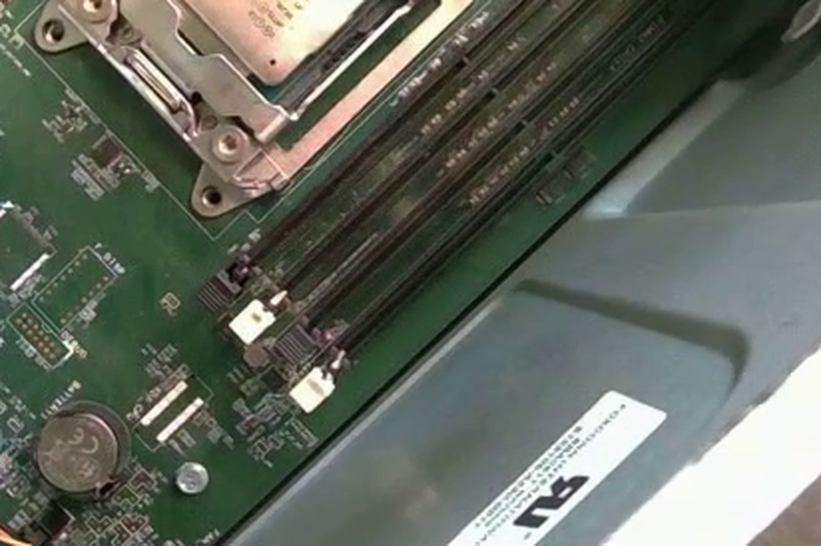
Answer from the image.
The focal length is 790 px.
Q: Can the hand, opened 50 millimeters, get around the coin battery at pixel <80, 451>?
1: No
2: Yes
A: 2
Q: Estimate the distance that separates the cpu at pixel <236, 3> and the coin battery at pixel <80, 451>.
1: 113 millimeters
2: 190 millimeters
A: 1
